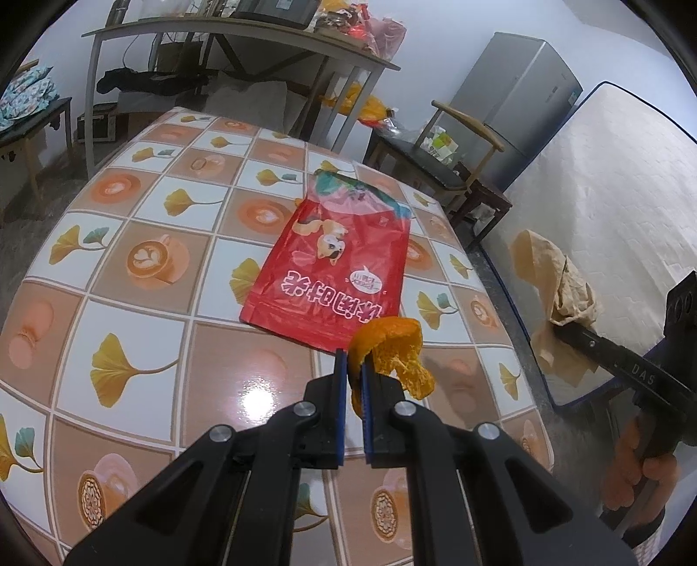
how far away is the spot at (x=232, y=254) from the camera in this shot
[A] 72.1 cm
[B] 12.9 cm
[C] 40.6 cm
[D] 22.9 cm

[D]

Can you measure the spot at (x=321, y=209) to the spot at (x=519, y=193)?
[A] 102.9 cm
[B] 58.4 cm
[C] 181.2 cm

[C]

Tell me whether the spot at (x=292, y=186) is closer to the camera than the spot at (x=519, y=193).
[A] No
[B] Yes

[B]

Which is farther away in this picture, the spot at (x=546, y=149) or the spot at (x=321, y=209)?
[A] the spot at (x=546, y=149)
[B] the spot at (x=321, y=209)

[A]

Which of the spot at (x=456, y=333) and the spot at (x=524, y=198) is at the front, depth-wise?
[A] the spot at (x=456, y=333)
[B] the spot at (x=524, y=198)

[A]

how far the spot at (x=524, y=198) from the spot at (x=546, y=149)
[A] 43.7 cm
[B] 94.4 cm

[A]

